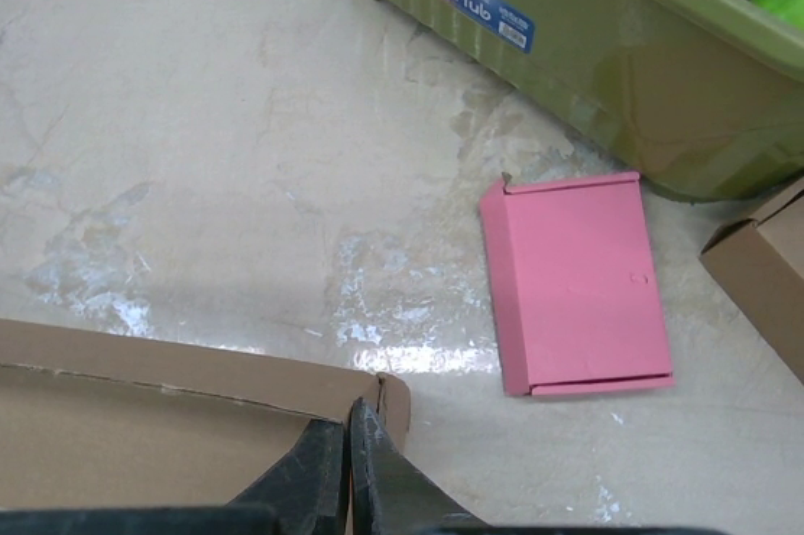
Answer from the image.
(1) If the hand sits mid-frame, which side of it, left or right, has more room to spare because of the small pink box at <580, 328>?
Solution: left
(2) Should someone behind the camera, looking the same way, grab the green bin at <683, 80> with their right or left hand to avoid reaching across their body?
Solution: right
